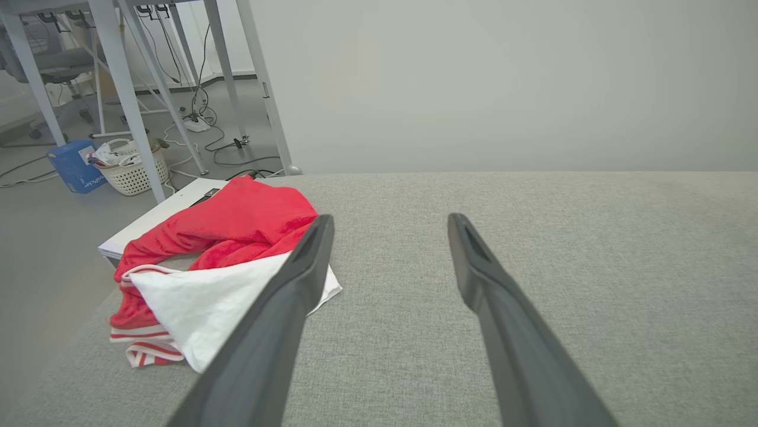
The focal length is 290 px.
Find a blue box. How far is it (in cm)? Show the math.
Location: (83, 177)
Endpoints: (67, 143), (89, 192)
Apparent size = √((89 − 67)² + (192 − 143)²) = 54 px
Actual size ≈ 21.9 cm
Depth = focal length × actual size / apparent size = 290 × 21.9 / 54 = 117.6 cm
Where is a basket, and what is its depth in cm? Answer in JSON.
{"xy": [127, 177], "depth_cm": 113.9}
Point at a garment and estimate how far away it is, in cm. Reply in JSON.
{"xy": [246, 226], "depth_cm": 29.0}
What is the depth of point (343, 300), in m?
0.265
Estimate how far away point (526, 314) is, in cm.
6.6
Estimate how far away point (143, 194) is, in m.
1.213
